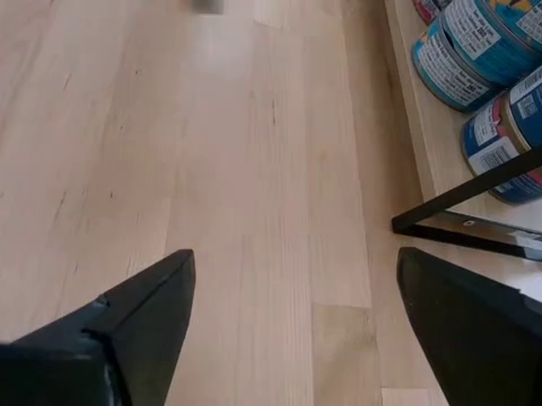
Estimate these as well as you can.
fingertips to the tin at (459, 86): Right 13.9 cm; up 4.1 cm; forward 19.7 cm
